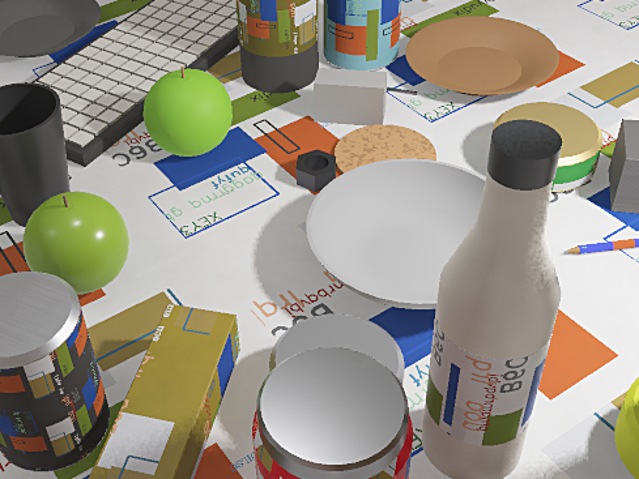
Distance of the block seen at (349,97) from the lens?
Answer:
78.5 cm.
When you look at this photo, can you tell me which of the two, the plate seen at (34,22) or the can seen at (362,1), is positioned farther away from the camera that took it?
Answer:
The plate.
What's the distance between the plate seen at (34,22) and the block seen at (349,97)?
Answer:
39.4 cm.
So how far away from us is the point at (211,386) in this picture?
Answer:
54.7 cm.
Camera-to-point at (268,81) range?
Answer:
83.7 cm.
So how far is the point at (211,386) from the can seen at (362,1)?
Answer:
42.0 cm.
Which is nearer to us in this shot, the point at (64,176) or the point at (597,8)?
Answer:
The point at (64,176).
